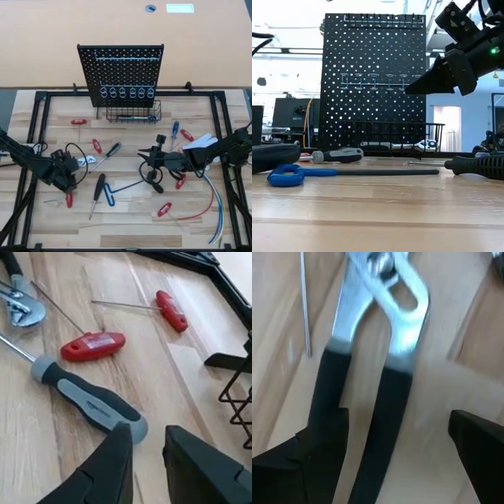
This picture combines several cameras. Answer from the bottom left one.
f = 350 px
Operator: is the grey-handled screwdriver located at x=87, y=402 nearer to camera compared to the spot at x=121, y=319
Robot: yes
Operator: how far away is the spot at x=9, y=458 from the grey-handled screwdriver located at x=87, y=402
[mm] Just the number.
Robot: 72
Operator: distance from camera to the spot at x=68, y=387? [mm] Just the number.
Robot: 267
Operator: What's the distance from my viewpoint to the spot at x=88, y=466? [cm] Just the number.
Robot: 7.5
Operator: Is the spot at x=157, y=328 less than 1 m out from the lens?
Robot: yes
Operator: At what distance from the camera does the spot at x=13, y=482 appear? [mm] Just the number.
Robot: 213
